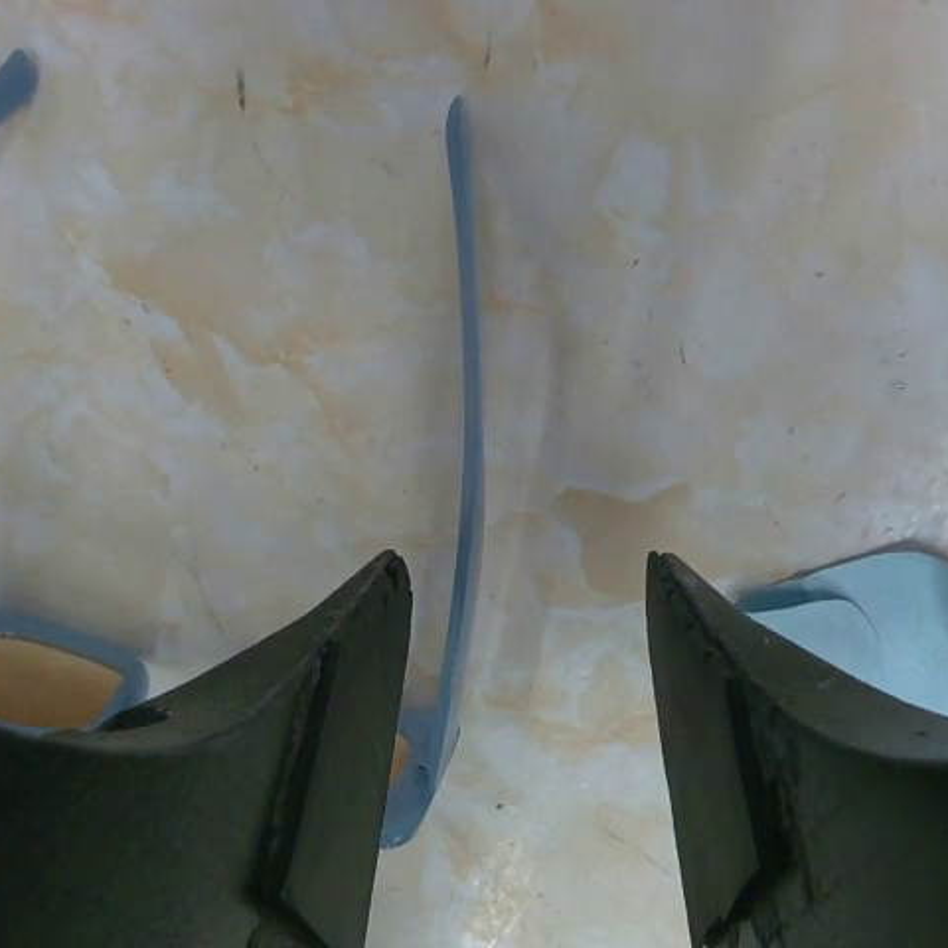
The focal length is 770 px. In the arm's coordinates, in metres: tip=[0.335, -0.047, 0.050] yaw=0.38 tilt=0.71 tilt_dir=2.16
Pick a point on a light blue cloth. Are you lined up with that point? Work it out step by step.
Light blue cloth: at (941, 636)
Going straight down, the gripper lands at: (554, 532)
Error right in the picture ~ 0.085 m
Error up in the picture ~ -0.020 m
Picture right, in the arm's axes = (cos(yaw), sin(yaw)) = (cos(0.38), sin(0.38)) = (0.929, 0.371)
Picture up, in the arm's axes = (-sin(yaw), cos(yaw)) = (-0.371, 0.929)
Move = error right * picture right + error up * picture up = 0.085 * (0.929, 0.371) + (-0.020) * (-0.371, 0.929) = (0.086, 0.013) m
Goal = tip + move = (0.335, -0.047) + (0.086, 0.013) = (0.421, -0.034) m
Length of the move = sqrt(0.086**2 + 0.013**2) = 0.087 m
Lined up (within 0.02 m)? 0.087 >= 0.02, so no
